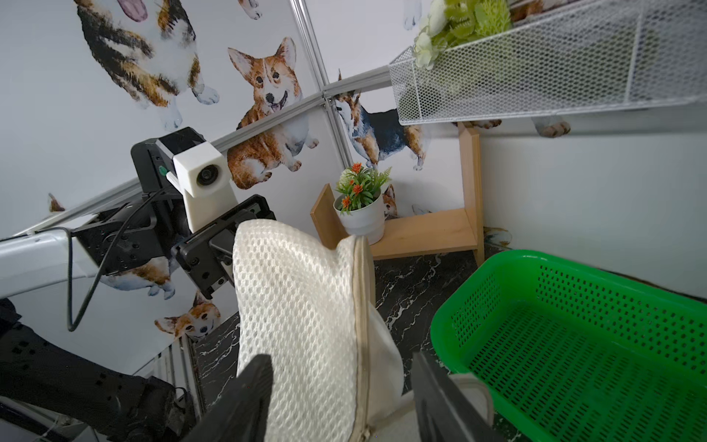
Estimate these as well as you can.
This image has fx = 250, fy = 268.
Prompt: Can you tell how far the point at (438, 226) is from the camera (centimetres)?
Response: 62.9 centimetres

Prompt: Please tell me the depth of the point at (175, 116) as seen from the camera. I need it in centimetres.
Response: 61.5 centimetres

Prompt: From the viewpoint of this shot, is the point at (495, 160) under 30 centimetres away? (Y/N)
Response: N

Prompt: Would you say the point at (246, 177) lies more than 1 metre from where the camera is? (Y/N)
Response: N

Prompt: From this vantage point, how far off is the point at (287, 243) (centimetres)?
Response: 16.1 centimetres

